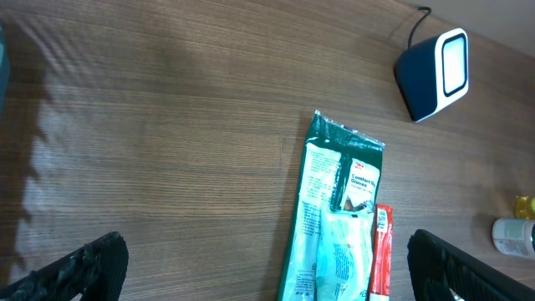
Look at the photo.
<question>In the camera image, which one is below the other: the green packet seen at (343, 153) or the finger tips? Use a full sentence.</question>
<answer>In the camera image, the finger tips are below the green packet seen at (343, 153).</answer>
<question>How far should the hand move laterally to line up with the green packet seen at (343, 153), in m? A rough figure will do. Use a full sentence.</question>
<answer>The lateral shift required before the jaws line up with the green packet seen at (343, 153) is 0.10 metres right.</answer>
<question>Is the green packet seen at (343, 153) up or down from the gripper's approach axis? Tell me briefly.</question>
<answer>The gripper should go down.</answer>
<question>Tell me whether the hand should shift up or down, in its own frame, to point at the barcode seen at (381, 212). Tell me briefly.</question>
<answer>It's down.</answer>
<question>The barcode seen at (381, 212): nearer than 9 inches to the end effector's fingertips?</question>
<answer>no</answer>
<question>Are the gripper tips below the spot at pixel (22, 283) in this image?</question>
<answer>No.</answer>
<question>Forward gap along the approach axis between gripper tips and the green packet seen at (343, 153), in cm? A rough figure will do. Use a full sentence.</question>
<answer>The gripper's remaining advance to be level with the green packet seen at (343, 153) is 26 centimetres.</answer>
